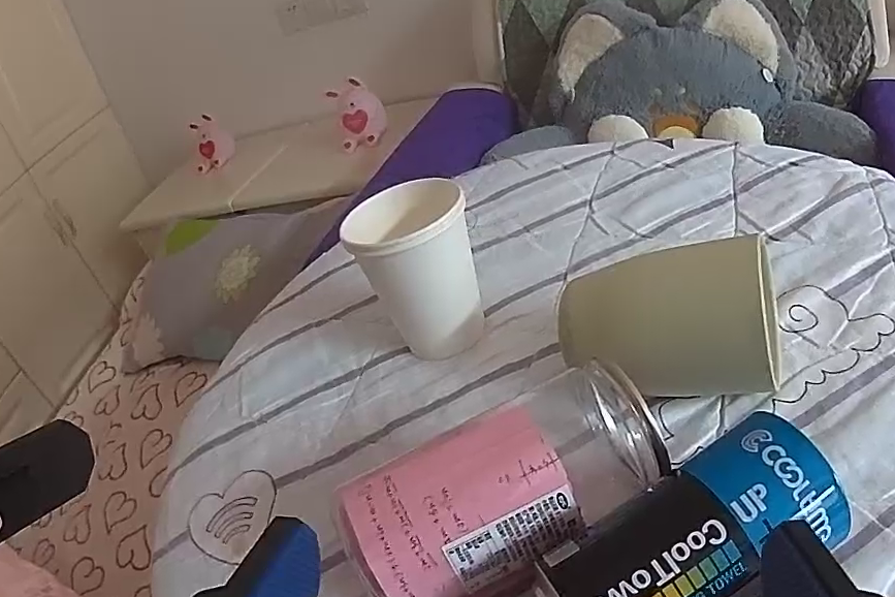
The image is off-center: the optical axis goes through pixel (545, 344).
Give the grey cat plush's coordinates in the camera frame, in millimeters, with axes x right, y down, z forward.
(277, -438, 883)
